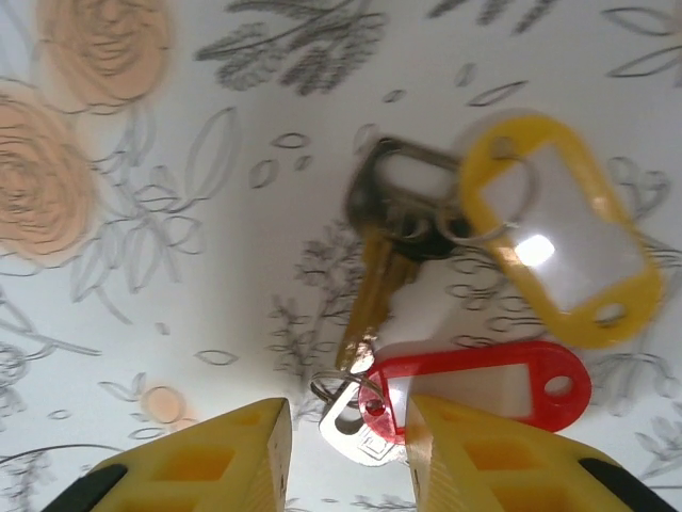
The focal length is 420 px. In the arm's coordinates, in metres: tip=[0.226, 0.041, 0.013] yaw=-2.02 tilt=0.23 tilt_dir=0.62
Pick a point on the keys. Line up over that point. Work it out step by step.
Keys: at (379, 267)
Where the gripper would land: (353, 399)
Error right in the picture: about 0.006 m
Error up in the picture: about 0.034 m
Picture right, in the arm's axes = (cos(yaw), sin(yaw)) = (cos(-2.02), sin(-2.02)) = (-0.434, -0.901)
Picture up, in the arm's axes = (-sin(yaw), cos(yaw)) = (0.901, -0.434)
Move = error right * picture right + error up * picture up = 0.006 * (-0.434, -0.901) + 0.034 * (0.901, -0.434) = (0.028, -0.020) m
Target = tip + move = (0.226, 0.041) + (0.028, -0.020) = (0.254, 0.021) m
Distance to move = sqrt(0.028^2 + (-0.020)^2) = 0.034 m
Lined up to begin with (within 0.02 m)? 0.034 >= 0.02, so no
